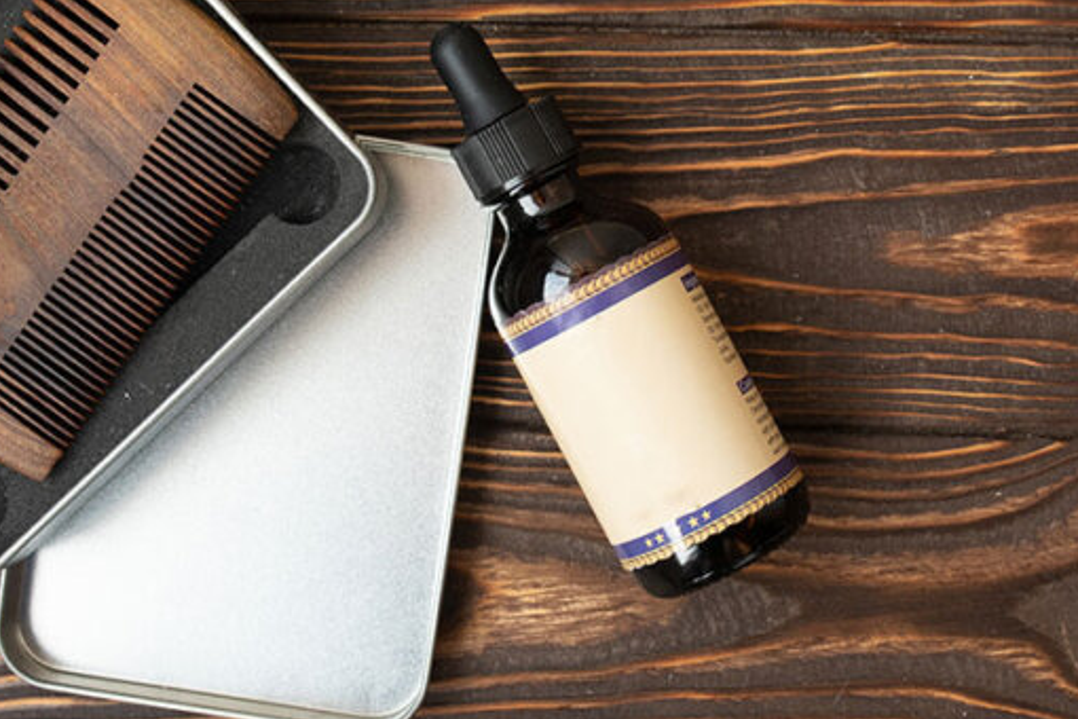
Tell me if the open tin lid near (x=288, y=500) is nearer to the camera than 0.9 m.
Yes
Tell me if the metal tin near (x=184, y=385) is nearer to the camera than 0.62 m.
Yes
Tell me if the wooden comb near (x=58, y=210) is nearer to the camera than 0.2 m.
No
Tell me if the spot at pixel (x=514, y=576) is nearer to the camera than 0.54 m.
Yes
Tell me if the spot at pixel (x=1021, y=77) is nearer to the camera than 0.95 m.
Yes
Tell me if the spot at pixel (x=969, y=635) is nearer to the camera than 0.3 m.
No
